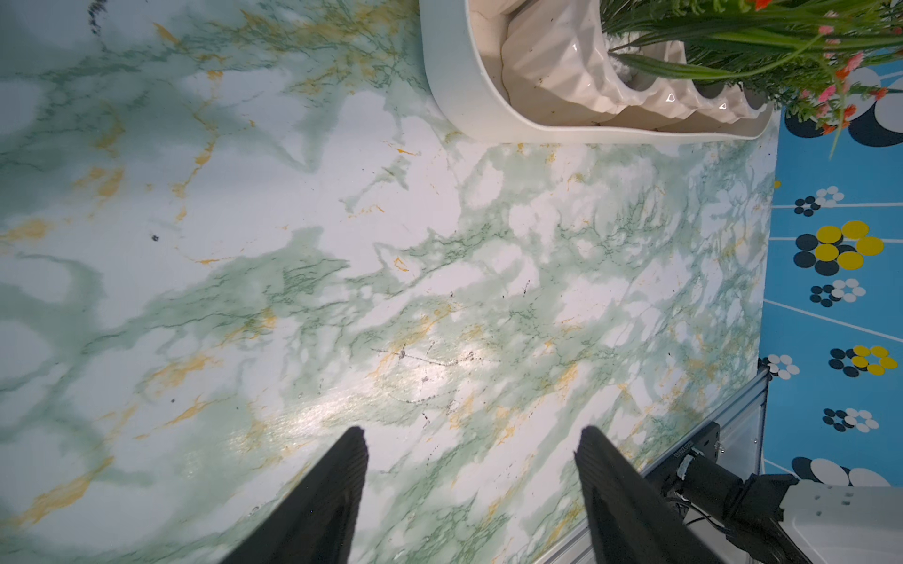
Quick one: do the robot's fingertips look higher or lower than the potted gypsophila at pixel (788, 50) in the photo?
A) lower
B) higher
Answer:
A
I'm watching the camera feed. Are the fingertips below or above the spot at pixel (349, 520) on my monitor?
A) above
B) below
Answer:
A
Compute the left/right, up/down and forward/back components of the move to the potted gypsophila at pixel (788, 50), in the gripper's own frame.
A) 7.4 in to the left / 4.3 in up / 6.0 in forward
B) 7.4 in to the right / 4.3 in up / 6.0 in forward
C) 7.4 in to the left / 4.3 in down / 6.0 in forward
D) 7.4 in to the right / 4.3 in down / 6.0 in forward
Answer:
B
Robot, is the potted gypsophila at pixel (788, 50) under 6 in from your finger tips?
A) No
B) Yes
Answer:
A
